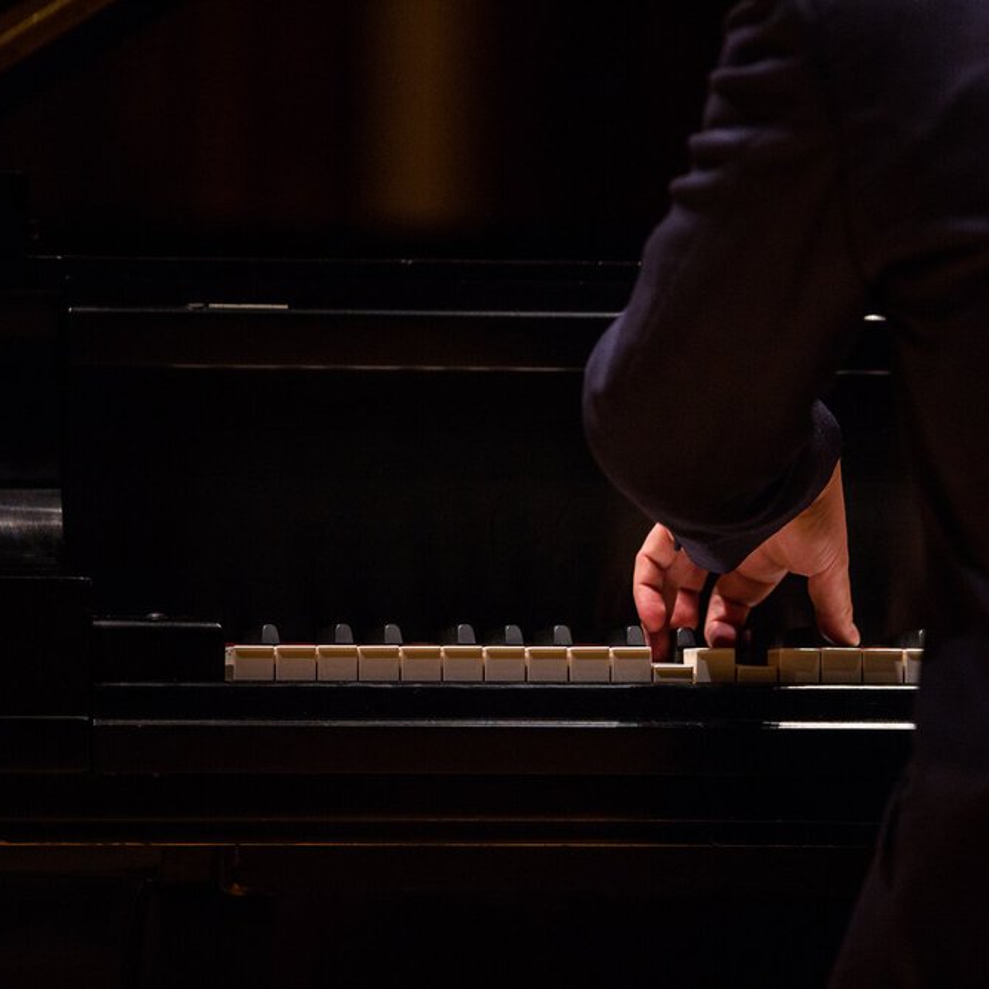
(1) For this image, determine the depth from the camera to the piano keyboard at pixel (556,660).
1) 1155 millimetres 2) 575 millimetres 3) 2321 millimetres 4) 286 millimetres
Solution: 1
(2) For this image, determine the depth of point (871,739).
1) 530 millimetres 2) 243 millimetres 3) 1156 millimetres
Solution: 3
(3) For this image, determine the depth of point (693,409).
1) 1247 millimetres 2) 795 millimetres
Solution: 2
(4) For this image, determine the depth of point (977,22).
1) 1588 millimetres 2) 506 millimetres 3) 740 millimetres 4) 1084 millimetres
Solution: 3
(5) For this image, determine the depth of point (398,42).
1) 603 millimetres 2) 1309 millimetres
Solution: 2
